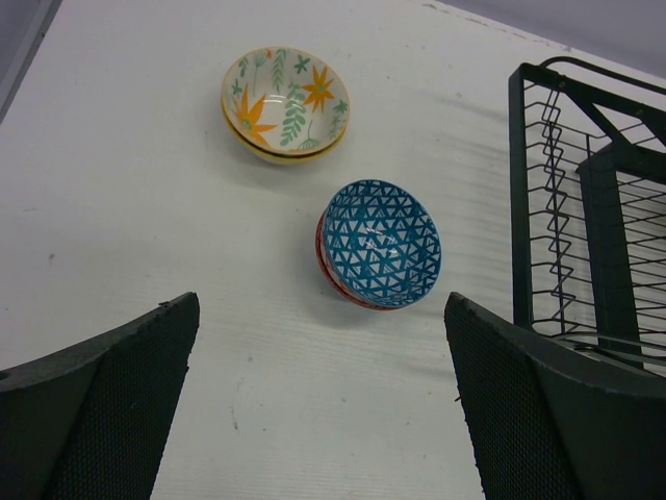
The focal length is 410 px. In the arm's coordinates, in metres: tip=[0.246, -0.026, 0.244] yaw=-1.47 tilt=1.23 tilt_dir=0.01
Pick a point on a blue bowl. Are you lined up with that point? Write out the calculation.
Blue bowl: at (380, 245)
Where the gripper would land if it went straight down: (263, 376)
Error right in the picture ≈ 0.104 m
Error up in the picture ≈ 0.126 m
Picture right, in the arm's axes = (cos(yaw), sin(yaw)) = (cos(-1.47), sin(-1.47)) = (0.101, -0.995)
Picture up, in the arm's axes = (-sin(yaw), cos(yaw)) = (0.995, 0.101)
Move = error right · picture right + error up · picture up = 0.104 · (0.101, -0.995) + 0.126 · (0.995, 0.101) = (0.136, -0.091) m
New position = tip + move = (0.246, -0.026) + (0.136, -0.091) = (0.382, -0.117) m
Length of the move = √(0.136² + (-0.091)²) = 0.164 m
Lined up (within 0.02 m)? 0.164 ≥ 0.02, so no
